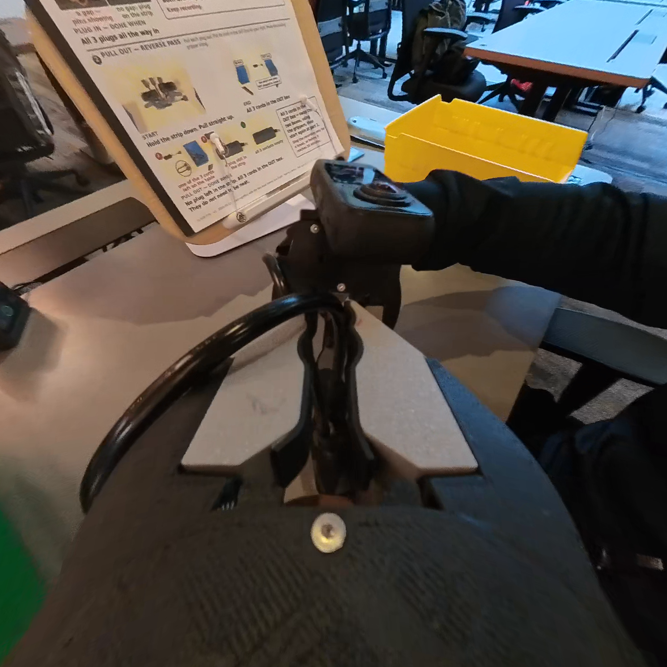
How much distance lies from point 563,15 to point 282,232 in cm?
291.9

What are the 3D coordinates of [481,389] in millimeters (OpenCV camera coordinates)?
(167, 62, 332)

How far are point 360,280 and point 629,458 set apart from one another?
340mm

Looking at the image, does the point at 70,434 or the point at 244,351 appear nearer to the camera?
the point at 244,351

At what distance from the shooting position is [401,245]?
0.123 m

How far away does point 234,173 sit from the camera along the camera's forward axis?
13.89 inches

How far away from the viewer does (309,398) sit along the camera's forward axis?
3.28 inches

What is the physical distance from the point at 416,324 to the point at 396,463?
1.087ft

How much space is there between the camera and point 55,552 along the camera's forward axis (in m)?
0.239

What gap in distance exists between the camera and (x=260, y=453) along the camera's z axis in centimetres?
6.7

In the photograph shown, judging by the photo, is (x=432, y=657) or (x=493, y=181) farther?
(x=493, y=181)

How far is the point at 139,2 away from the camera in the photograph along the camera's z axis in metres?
0.270

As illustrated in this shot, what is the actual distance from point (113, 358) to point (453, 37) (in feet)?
7.316

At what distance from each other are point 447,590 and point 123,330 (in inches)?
16.90

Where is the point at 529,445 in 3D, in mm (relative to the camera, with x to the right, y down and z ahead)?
(264, 150, 398)

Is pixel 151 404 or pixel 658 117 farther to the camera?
pixel 658 117

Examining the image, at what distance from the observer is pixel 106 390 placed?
0.319 m

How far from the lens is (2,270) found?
417 mm

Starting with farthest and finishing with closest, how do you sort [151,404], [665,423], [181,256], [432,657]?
[181,256]
[665,423]
[151,404]
[432,657]

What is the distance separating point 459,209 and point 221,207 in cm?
26.5

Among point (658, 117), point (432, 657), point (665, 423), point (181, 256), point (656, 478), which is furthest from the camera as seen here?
point (658, 117)

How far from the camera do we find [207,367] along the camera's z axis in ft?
0.275

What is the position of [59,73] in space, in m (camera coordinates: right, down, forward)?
(-0.235, -0.224, 0.244)
